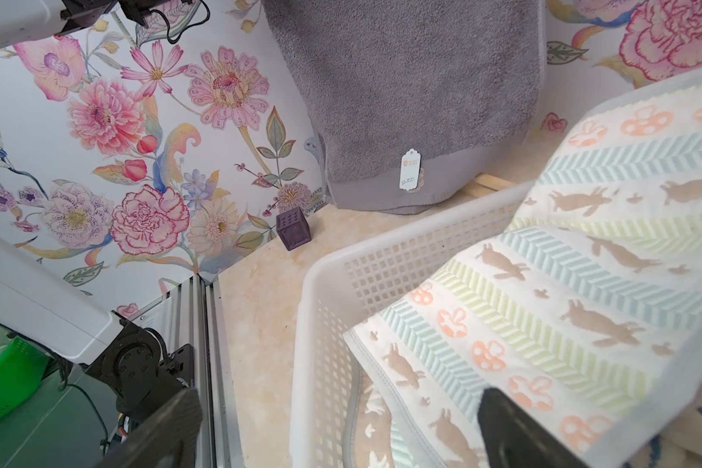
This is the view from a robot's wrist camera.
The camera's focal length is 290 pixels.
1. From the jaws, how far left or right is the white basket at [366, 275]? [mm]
right 33 mm
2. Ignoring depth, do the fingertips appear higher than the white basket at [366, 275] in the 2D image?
no
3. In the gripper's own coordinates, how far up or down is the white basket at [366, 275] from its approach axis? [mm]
down 105 mm
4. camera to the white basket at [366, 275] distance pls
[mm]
approximately 364 mm
